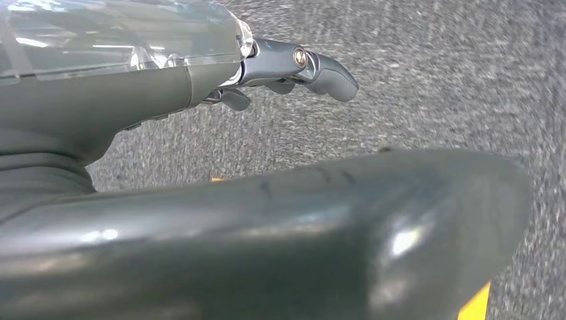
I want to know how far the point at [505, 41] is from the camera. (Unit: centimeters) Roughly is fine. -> 45 centimeters
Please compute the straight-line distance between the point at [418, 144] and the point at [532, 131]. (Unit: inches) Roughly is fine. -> 6 inches
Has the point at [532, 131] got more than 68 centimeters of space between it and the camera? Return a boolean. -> false
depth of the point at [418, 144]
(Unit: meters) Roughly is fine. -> 0.49 meters
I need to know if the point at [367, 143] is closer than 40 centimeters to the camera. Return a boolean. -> false
